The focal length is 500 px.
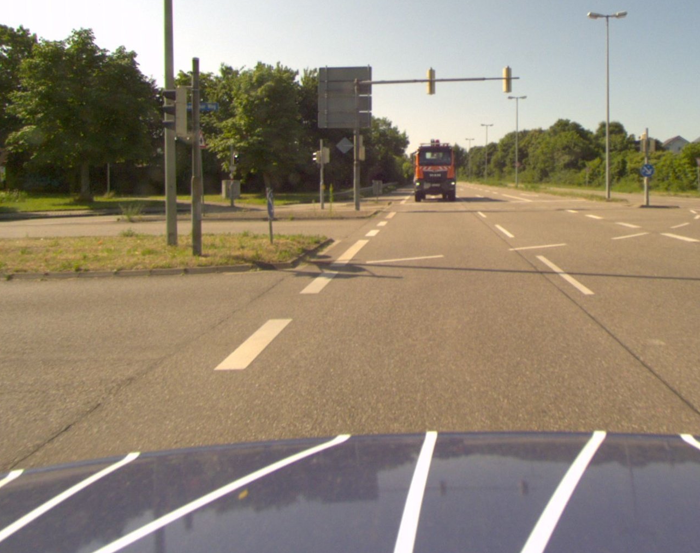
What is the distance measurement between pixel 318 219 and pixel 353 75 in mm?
7516

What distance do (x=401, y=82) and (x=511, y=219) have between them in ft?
29.0

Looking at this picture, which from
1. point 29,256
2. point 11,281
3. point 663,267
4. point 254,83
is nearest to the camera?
point 663,267

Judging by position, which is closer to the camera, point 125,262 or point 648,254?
point 648,254

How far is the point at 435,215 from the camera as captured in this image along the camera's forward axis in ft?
66.1

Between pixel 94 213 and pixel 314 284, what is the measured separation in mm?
22148

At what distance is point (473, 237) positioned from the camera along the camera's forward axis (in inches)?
497

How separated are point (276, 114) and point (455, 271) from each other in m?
30.1

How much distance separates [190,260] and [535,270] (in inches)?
235

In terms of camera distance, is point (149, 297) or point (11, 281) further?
point (11, 281)

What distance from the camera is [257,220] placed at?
779 inches

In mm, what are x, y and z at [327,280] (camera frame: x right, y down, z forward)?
(-287, 33, 8357)

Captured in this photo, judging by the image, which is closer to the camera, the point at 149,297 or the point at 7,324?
the point at 7,324

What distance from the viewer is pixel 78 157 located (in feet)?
105

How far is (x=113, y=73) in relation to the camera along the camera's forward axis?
28018mm

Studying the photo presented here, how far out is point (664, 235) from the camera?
11.4 metres

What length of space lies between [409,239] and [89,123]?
2465 centimetres

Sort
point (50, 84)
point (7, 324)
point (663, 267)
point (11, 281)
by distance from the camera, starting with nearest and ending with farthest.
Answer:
point (7, 324) → point (663, 267) → point (11, 281) → point (50, 84)

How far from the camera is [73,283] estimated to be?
862cm

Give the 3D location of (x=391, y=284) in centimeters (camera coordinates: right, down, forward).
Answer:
(70, 11, 779)

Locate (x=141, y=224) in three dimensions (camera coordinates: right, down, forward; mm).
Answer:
(-7769, -2164, 20645)

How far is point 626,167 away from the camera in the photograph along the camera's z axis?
190 ft

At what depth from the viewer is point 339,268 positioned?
943cm
